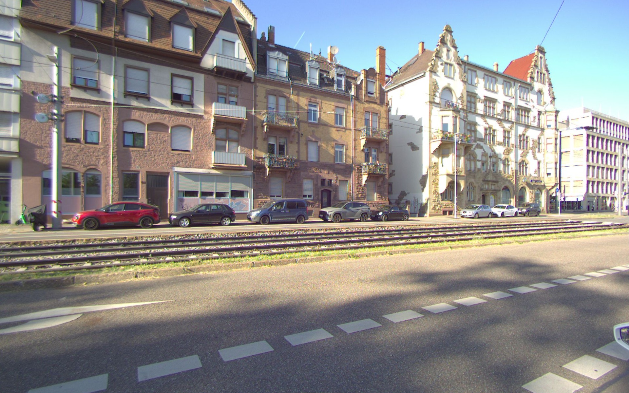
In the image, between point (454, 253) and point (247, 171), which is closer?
point (454, 253)

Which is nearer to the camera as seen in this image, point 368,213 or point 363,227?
point 363,227

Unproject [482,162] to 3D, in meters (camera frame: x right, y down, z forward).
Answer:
(22.05, -4.58, 42.94)

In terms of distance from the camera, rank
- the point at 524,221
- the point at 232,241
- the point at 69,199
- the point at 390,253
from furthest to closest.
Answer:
the point at 524,221 → the point at 69,199 → the point at 232,241 → the point at 390,253

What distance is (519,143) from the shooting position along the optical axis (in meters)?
47.2

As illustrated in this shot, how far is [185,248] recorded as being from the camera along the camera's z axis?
31.6 ft

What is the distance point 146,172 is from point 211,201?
497 centimetres

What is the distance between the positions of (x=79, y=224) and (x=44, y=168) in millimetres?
6187

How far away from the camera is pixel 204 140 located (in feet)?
81.7

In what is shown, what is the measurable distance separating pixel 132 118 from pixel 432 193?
30486mm

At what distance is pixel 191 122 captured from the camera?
2443 cm

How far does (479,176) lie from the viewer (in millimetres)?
42173

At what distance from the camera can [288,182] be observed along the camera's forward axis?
28.5 meters

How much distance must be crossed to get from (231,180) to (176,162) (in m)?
4.23

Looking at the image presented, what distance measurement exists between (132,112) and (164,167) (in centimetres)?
407

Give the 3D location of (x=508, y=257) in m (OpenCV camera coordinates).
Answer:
(4.90, 1.45, 8.25)

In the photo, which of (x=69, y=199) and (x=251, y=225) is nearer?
(x=251, y=225)

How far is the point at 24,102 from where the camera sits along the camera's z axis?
19.6 meters

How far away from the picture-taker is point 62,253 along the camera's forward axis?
8.82 meters

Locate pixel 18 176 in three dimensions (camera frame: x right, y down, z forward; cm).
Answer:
(-1807, -132, 1955)

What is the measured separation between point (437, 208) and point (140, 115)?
3106cm

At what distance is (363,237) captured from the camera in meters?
13.0

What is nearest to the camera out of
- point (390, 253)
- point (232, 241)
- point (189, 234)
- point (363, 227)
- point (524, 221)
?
point (390, 253)
